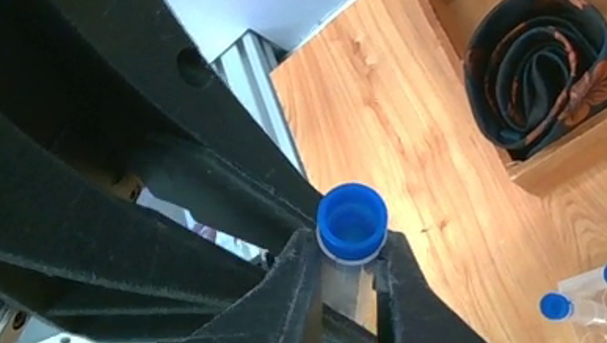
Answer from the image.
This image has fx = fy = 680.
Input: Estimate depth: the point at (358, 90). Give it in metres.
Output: 0.538
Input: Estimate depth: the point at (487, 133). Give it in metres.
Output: 0.381
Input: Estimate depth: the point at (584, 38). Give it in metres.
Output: 0.354
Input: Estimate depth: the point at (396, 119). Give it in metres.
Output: 0.506
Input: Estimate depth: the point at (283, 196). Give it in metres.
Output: 0.157
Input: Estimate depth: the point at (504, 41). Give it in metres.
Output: 0.393
